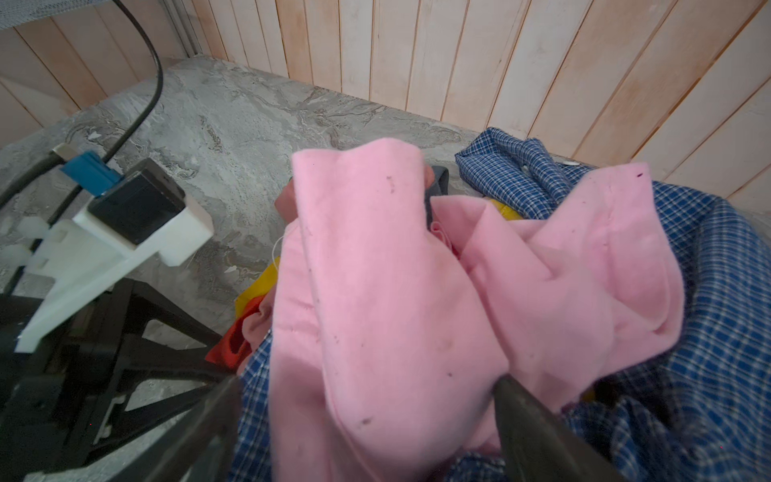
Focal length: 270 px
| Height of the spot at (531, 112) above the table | 3.1cm |
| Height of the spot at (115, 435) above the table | 7.3cm |
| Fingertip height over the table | 14.4cm |
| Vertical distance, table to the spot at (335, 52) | 4.9cm |
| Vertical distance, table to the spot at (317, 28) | 7.9cm |
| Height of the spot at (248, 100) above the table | 0.0cm |
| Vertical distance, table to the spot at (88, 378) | 10.9cm |
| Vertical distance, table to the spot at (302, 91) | 0.0cm |
